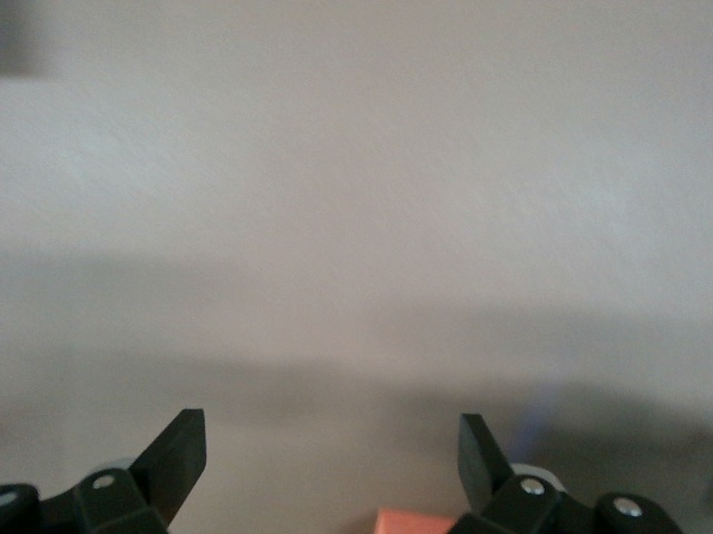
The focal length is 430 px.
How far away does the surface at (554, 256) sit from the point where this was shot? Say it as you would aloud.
Twenty-seven centimetres.
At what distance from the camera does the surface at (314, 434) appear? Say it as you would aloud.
Twenty-seven centimetres.
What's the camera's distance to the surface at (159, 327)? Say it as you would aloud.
Twenty-seven centimetres.
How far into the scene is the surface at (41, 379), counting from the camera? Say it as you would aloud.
Twenty-seven centimetres.
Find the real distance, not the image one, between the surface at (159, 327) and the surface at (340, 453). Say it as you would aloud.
Fourteen centimetres.
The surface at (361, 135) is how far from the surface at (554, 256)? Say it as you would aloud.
Fourteen centimetres.
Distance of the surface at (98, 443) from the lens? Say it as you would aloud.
Twenty-seven centimetres.
